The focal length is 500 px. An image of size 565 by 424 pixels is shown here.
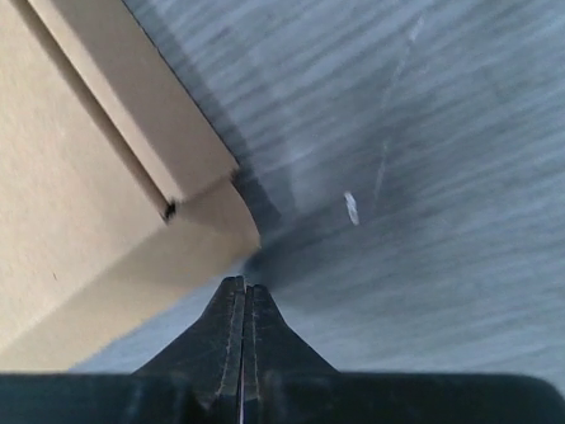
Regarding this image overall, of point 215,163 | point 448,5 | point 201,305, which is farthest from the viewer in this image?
point 201,305

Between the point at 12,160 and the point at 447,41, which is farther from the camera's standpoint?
the point at 12,160

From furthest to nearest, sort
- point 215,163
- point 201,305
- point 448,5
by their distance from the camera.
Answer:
point 201,305 → point 215,163 → point 448,5

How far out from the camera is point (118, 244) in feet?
0.403

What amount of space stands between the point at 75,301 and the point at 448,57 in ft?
0.381

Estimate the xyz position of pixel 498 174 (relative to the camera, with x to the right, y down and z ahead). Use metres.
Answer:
(0.049, -0.008, 0.117)

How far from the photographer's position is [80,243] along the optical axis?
0.424 feet

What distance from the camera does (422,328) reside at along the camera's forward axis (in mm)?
138

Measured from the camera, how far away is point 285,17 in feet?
0.399

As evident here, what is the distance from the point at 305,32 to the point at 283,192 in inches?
1.64

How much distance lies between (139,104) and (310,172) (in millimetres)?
47

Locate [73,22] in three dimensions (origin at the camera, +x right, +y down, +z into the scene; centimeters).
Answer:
(-4.9, -4.5, 11.6)

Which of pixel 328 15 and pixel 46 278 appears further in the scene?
pixel 46 278

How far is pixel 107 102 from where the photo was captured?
0.114 metres

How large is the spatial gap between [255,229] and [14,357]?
0.327ft

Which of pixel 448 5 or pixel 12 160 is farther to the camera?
pixel 12 160

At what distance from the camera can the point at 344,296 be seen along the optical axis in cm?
14.3

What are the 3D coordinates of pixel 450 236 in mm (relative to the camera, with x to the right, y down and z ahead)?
(42, 6, 126)

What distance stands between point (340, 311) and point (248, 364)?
6.4cm

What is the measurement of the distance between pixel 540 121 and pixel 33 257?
5.30 inches

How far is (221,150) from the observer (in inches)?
5.26

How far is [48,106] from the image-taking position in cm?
12.0

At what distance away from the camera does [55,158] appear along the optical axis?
124 millimetres
